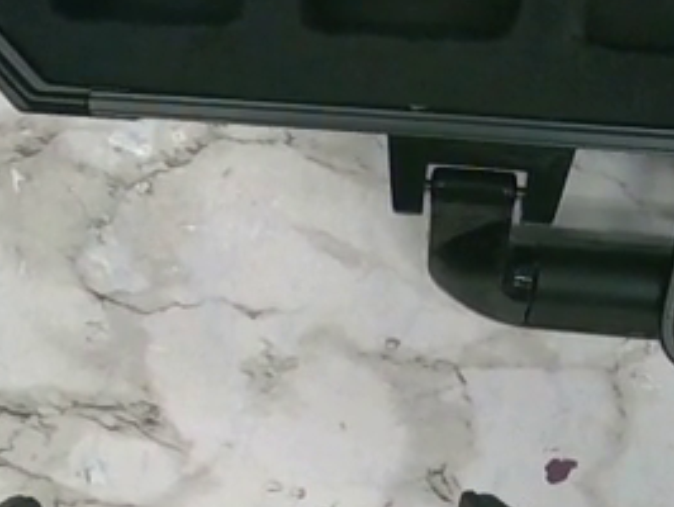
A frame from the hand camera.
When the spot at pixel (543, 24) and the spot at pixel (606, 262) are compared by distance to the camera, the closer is the spot at pixel (543, 24).
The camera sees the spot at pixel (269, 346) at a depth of 28.0 centimetres.
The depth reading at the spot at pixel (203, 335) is 28.1 centimetres.
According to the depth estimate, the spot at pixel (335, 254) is 26.9 centimetres from the camera.
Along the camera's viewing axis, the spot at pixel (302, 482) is 29.4 centimetres out.
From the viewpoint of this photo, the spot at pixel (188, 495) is 30.0 centimetres away.
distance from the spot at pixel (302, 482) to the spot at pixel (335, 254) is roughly 7.3 centimetres
